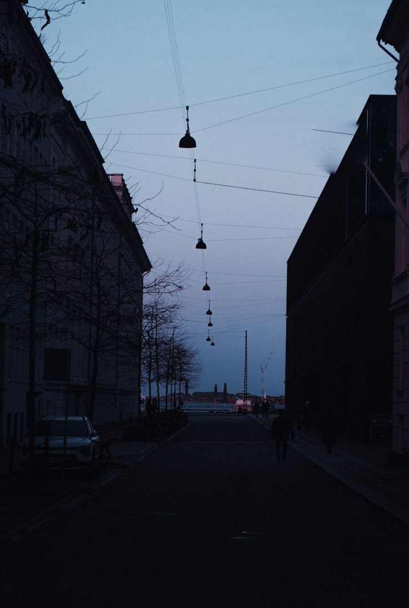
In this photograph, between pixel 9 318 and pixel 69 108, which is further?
pixel 9 318

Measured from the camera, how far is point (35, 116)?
13917 mm

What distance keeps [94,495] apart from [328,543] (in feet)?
29.4

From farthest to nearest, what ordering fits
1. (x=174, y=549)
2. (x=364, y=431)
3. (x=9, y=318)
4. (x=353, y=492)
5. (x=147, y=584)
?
(x=364, y=431) → (x=9, y=318) → (x=353, y=492) → (x=174, y=549) → (x=147, y=584)

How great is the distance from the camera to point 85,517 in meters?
17.8

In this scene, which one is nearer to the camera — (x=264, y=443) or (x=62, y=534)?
(x=62, y=534)

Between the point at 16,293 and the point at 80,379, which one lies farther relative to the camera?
the point at 80,379

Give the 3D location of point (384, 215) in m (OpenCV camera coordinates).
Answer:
(8.19, -4.01, 51.13)

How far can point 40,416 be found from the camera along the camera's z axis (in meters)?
51.6

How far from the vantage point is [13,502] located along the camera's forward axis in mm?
20781

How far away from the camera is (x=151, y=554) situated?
42.8 ft

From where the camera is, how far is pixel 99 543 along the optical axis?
46.5 ft

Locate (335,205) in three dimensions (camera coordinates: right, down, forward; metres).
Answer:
(7.84, -5.92, 67.50)

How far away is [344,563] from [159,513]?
637 centimetres

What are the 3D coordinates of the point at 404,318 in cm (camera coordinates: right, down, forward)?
(625, 46, 3513)

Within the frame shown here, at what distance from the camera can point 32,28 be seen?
16.3 metres

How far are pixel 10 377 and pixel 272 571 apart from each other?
106 ft

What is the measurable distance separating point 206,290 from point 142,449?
31.8 m

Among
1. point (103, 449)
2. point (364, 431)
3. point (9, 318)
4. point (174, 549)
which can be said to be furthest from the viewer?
point (364, 431)

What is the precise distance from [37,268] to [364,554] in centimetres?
1558

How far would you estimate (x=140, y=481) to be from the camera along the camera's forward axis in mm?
26851

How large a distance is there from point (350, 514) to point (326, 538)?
3949 millimetres

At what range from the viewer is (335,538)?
15205 millimetres
